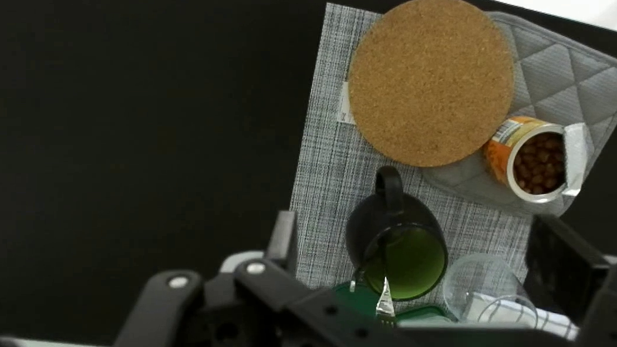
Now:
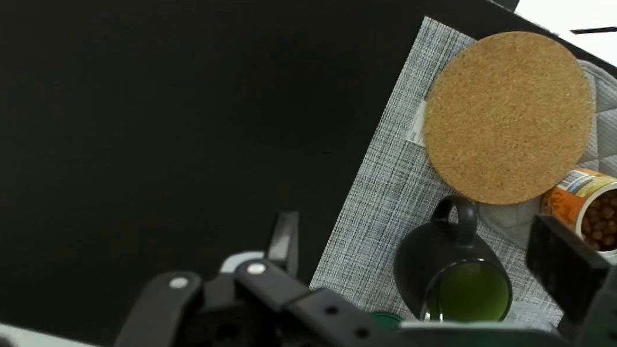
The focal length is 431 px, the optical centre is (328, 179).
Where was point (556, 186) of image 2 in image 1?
[491, 138]
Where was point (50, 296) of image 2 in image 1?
[57, 312]
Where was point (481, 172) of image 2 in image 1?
[413, 139]
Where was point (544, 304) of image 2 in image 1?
[509, 251]
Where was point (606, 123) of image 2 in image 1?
[531, 67]
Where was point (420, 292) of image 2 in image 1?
[361, 258]
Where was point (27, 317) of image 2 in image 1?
[43, 332]
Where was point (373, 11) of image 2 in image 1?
[276, 8]
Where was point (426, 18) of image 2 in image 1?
[328, 4]
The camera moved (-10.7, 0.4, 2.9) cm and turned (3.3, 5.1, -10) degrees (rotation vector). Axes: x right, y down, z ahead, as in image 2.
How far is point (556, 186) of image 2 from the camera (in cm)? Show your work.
Match in image 1: (491, 138)
Lens distortion: small
With the camera's turn undone = (491, 138) rotated by (-3.3, -5.1, 10) degrees = (451, 188)
Parallax in x = 451 - 556 = -105 px
Pixels from centre = 451 - 328 = 123 px
Depth = (focal length * move right - pixels from centre * move ahead) / parallax = (431 * (-10.7) - 123 * 2.9) / (-105) = (-4611.7 - 356.7) / (-105) = -4968.4 / (-105) = 47.3 cm
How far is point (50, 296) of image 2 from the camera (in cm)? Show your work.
Match in image 1: (57, 312)
Lens distortion: small
With the camera's turn undone = (57, 312) rotated by (-3.3, -5.1, 10) degrees = (-29, 292)
Parallax in x = -29 - 50 = -79 px
Pixels from centre = -29 - 328 = -357 px
Depth = (focal length * move right - pixels from centre * move ahead) / parallax = (431 * (-10.7) - (-357) * 2.9) / (-79) = (-4611.7 - (-1035.3)) / (-79) = -3576.4 / (-79) = 45.3 cm
